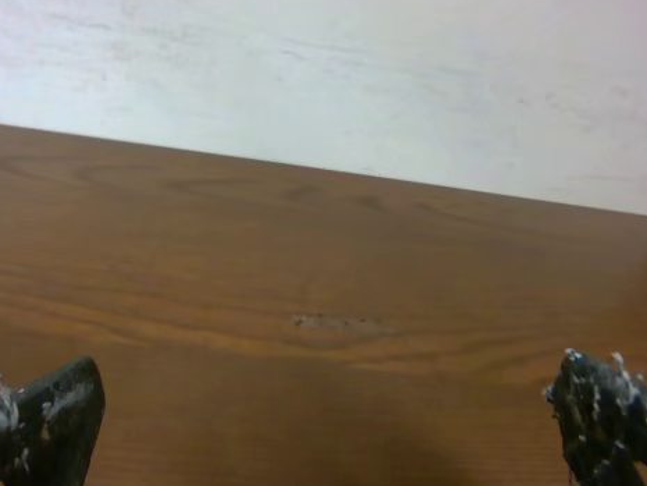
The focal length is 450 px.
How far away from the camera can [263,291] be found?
37.7 centimetres

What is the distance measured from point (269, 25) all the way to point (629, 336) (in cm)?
47.1

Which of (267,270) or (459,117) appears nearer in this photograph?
(267,270)

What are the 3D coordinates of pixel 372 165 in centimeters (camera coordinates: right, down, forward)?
(6.2, -10.0, 58.0)

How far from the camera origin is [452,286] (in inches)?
16.77

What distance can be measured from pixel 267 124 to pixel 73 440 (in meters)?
0.500

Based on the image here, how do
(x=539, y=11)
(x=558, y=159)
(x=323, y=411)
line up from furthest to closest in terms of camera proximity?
(x=558, y=159)
(x=539, y=11)
(x=323, y=411)

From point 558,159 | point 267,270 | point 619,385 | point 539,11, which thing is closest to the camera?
point 619,385

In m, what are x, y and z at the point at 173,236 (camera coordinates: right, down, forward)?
(-0.141, -0.007, 0.422)

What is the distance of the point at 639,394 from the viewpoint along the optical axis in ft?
0.249

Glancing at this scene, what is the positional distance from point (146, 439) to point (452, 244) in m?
0.355

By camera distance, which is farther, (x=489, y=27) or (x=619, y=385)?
(x=489, y=27)

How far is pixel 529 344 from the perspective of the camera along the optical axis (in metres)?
0.374

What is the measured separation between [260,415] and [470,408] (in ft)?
0.468

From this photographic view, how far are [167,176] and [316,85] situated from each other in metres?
0.201

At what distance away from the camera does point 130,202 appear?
458 millimetres

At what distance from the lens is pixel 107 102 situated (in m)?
0.535

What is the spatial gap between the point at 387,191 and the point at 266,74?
203 millimetres

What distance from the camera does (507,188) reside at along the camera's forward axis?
60.2 cm

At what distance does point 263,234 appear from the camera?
44.8 centimetres

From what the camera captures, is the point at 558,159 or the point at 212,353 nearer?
the point at 212,353

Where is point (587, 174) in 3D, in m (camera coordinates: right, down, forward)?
(0.347, -0.090, 0.592)

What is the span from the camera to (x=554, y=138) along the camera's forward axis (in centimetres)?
56.4
